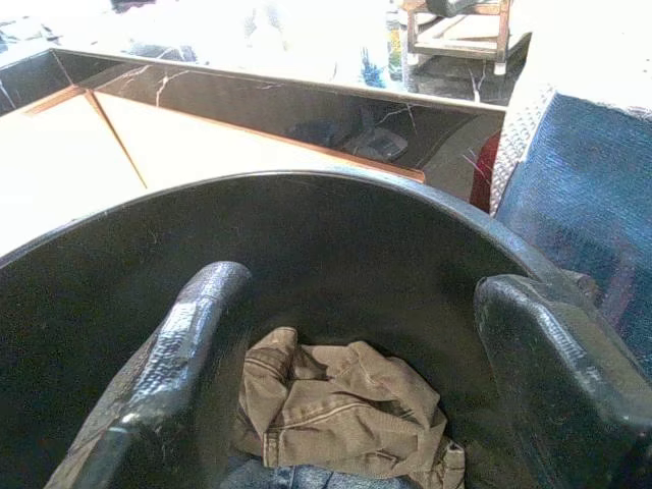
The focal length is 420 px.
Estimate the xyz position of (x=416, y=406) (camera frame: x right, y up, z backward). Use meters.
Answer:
(0.051, -0.100, -0.252)

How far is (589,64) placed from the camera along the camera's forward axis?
234 mm

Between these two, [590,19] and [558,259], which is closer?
[590,19]

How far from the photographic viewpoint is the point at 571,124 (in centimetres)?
27.0

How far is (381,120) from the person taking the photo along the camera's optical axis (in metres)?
0.483

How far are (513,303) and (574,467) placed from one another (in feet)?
0.097

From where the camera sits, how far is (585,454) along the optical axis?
61 millimetres

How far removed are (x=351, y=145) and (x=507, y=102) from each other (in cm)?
20.5

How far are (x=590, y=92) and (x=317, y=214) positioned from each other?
0.174 metres

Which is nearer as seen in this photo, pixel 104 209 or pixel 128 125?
pixel 104 209

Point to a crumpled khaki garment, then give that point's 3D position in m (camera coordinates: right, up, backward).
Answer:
(347,402), at (0.010, -0.103, -0.266)

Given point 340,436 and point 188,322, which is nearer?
point 188,322

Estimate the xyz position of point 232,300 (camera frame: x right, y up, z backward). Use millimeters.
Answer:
(-19, -11, -82)

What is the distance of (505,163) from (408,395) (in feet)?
0.741

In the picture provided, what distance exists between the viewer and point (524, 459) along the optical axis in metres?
0.077

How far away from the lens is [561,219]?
30.7 centimetres

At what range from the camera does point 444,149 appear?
1.467 ft

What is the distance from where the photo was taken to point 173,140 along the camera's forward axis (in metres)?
0.871
